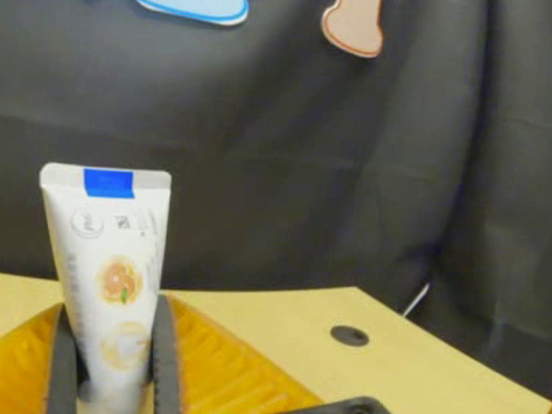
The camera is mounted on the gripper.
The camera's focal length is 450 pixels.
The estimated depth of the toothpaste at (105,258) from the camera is 4 in.
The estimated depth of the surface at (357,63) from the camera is 31 in.
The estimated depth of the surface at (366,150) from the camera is 34 in.
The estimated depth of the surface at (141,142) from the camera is 24 in.
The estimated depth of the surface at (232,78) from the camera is 26 in.
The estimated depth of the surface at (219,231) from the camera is 28 in.
